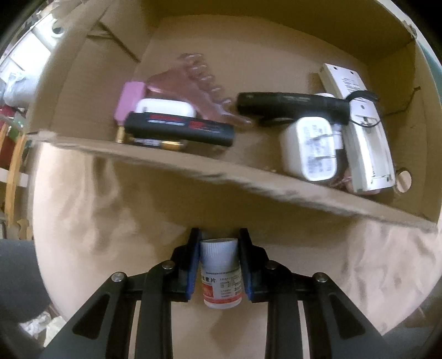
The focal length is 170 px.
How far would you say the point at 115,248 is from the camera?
0.388ft

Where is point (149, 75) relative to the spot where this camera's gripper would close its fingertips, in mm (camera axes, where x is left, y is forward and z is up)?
(69, 1, 146)

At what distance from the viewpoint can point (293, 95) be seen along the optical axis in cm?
9.8

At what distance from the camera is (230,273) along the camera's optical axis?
0.101m

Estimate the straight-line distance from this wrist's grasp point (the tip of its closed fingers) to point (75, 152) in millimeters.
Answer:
172

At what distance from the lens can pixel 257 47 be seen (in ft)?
0.402

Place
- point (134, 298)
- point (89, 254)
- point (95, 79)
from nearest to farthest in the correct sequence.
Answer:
1. point (134, 298)
2. point (95, 79)
3. point (89, 254)

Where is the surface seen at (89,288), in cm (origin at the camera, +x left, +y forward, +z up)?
(12.9, 11.0, -10.1)

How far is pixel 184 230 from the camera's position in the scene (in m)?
0.122

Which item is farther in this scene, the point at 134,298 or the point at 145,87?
the point at 145,87

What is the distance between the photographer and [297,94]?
98mm

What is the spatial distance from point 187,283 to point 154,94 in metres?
0.147

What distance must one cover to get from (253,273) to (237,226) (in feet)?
0.157

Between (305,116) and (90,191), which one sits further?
(90,191)

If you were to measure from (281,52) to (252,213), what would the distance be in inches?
6.22

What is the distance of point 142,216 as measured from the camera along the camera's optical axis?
123 mm

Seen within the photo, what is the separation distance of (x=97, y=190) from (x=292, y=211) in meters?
0.169

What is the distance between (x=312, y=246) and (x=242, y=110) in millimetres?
123

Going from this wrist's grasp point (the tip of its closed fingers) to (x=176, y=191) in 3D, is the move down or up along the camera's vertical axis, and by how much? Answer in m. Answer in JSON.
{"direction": "up", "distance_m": 0.032}

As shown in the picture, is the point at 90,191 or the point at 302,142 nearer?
the point at 302,142

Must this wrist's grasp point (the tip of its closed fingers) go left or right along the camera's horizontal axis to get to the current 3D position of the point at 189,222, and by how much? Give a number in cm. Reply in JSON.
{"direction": "left", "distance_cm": 2.2}

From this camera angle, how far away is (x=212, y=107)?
0.423 feet

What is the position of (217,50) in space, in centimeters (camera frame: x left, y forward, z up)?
(0.2, 12.6, 13.3)

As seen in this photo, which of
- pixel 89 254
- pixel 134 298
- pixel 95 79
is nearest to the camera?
pixel 134 298

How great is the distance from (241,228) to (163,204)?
0.061m

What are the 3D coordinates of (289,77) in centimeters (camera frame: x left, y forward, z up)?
(-6.6, 12.4, 10.3)

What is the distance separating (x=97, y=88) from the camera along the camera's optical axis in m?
0.094
